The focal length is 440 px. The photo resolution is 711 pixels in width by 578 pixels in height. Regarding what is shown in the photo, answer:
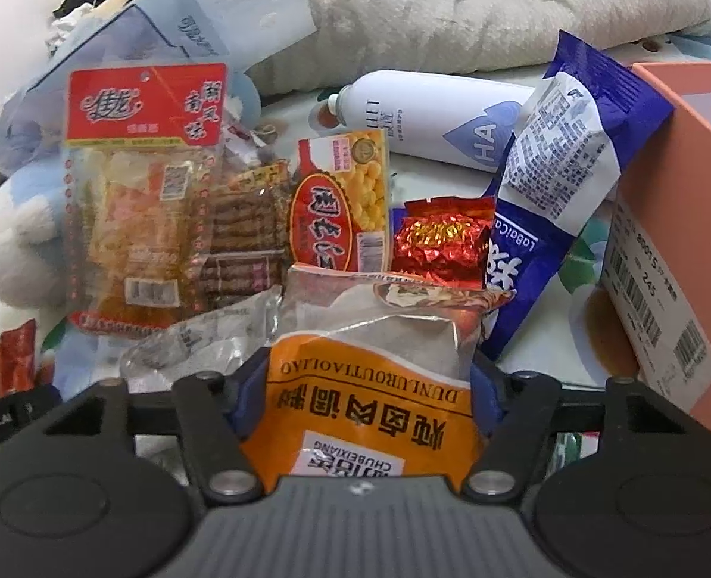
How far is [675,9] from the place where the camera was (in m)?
0.288

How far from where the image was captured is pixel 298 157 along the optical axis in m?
0.214

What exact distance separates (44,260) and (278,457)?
0.218 meters

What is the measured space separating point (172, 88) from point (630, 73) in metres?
0.226

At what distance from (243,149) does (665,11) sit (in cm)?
42.0

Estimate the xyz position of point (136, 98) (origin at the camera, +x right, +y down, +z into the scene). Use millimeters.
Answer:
(-126, -106, 214)

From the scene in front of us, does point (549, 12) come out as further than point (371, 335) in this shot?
Yes

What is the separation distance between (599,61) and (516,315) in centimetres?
11.6

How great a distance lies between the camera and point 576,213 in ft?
0.504

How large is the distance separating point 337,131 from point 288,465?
0.287 metres

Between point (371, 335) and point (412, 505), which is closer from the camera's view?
point (412, 505)

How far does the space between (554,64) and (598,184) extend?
0.096 m

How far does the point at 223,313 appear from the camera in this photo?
20.3cm

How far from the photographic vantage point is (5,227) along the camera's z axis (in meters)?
0.215

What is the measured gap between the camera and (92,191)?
0.736 ft

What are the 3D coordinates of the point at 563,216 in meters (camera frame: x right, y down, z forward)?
(0.082, -0.028, 0.160)

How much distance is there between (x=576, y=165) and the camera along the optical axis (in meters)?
0.145

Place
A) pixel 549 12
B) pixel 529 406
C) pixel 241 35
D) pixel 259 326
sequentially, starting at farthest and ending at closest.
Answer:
pixel 549 12
pixel 241 35
pixel 259 326
pixel 529 406

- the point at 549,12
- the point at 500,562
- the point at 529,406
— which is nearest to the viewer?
the point at 500,562

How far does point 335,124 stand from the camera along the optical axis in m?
0.350

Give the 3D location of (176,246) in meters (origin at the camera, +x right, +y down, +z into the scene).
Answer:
(-0.094, -0.021, 0.220)

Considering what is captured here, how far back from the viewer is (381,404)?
12.0cm
